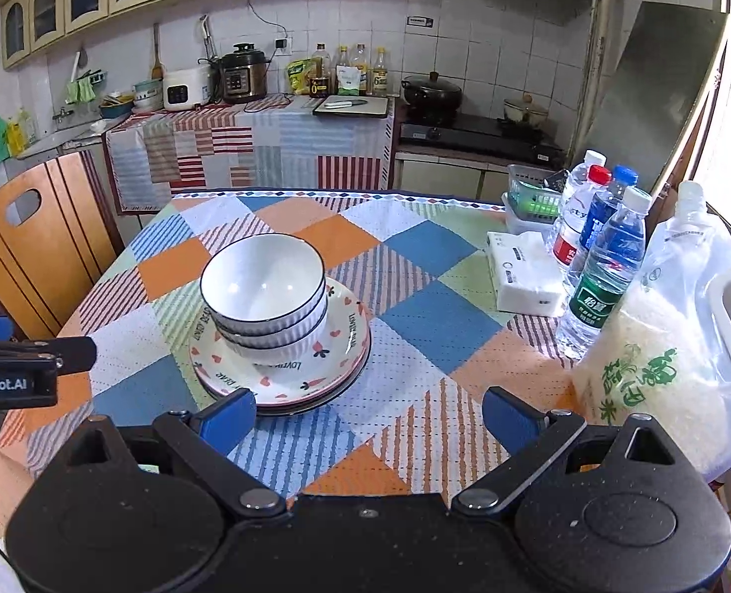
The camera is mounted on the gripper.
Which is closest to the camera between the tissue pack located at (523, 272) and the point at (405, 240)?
The tissue pack located at (523, 272) is nearer.
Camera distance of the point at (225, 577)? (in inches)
It's about 1.5 inches away.
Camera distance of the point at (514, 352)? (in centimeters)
It's 43.2 centimeters away.
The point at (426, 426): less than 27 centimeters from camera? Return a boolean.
False
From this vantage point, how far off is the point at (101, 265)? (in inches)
Close to 27.4 inches.
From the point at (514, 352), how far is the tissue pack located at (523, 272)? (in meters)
roughly 0.113 meters
